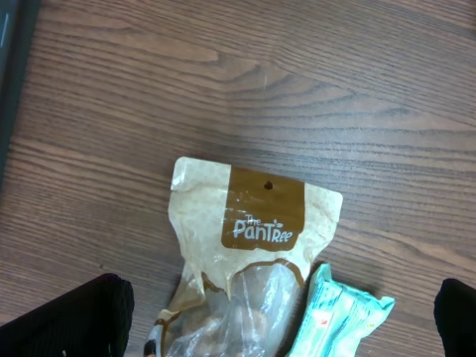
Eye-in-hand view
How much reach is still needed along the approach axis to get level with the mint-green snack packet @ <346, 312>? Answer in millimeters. Still 125 millimeters.
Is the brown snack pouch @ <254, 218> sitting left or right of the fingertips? Left.
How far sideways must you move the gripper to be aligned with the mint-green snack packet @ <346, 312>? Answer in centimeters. 5.7 centimeters right or so.
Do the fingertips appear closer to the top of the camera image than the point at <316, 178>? No.
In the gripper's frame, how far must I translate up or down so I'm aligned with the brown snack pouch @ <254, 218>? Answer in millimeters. Move 67 millimeters down.
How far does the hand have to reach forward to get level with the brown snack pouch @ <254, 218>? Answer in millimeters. It's 144 millimeters.
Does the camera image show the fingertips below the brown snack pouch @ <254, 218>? Yes.
